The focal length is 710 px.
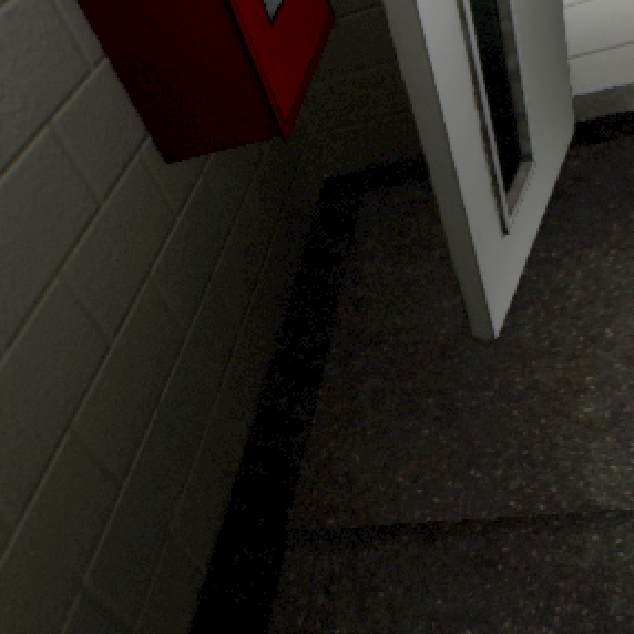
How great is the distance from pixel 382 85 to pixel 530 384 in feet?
4.09

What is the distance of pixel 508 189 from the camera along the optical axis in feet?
5.91

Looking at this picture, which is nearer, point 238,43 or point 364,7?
point 238,43

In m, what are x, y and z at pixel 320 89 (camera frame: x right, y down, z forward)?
(0.02, -0.73, 2.45)

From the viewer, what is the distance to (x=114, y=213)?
142 centimetres

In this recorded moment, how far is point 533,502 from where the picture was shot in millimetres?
1339

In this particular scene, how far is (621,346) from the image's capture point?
156cm

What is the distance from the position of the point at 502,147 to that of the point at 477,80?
31 centimetres

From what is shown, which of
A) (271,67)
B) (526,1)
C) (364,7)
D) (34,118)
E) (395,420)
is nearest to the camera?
(34,118)

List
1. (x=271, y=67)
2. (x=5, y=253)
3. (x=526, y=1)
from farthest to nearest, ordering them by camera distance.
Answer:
(x=526, y=1)
(x=271, y=67)
(x=5, y=253)

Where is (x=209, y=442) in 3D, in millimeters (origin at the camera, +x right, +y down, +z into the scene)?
(-236, 291, 1592)

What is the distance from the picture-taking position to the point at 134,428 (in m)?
1.35

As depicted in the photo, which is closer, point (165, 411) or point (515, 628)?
point (515, 628)

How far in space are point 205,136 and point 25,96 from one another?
0.40 metres

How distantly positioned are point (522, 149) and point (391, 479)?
0.93 m

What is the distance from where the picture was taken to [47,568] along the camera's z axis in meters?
1.08

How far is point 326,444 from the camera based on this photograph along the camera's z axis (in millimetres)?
1653

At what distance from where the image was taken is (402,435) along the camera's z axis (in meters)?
1.59

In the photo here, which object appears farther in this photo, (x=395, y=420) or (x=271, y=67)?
(x=395, y=420)

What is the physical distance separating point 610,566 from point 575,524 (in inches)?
4.2

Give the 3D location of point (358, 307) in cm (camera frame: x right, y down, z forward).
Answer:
(12, -1, 202)

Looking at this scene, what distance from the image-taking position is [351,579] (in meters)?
1.35

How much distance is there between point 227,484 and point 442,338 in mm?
646
